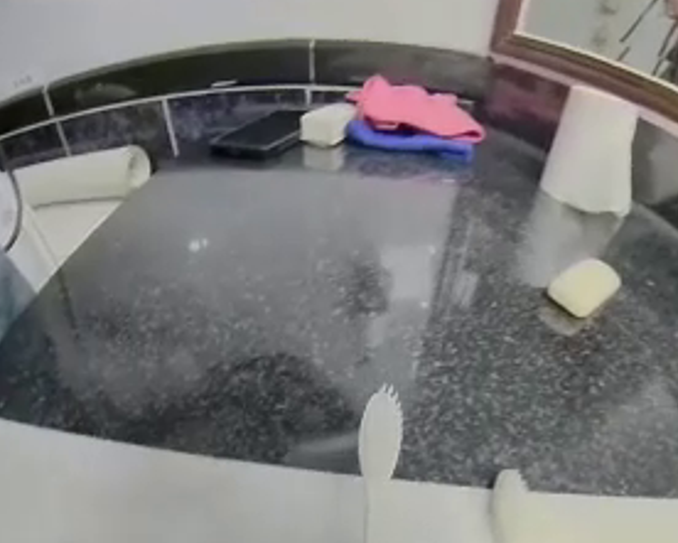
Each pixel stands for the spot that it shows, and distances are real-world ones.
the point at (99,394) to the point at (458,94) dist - 54.8 centimetres.
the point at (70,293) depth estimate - 23.6 centimetres.
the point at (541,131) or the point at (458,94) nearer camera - The point at (541,131).
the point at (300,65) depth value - 53.4 centimetres.
